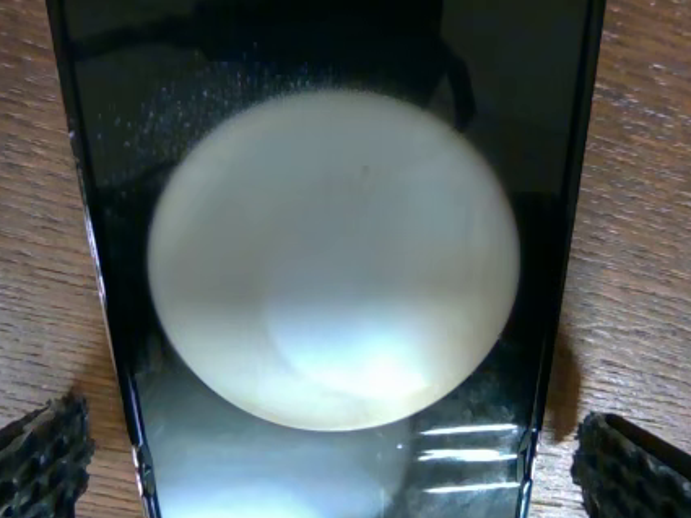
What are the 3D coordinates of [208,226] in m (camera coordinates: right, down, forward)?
(-0.021, -0.005, 0.082)

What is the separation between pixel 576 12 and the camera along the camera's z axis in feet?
0.245

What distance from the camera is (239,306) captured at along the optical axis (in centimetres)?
8.7

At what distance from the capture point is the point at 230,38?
74 mm

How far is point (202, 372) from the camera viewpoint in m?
0.092

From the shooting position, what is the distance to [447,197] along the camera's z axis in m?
0.082

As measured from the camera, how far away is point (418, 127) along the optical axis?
79 mm

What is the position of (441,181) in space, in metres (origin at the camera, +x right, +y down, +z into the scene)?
(0.015, -0.012, 0.081)

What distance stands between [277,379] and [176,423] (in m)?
0.022

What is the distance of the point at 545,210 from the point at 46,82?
8.1 cm

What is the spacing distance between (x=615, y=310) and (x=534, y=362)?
0.059ft

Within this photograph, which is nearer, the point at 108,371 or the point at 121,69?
the point at 121,69

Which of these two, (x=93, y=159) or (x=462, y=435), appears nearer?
(x=93, y=159)

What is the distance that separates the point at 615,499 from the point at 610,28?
0.076 meters

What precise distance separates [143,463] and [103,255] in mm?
43

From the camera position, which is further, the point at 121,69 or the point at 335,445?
the point at 335,445

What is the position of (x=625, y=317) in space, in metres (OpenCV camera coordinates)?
(0.052, 0.011, 0.097)

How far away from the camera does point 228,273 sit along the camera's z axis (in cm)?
8.5

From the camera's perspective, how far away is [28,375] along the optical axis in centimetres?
9.7

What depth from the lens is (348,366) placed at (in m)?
0.091
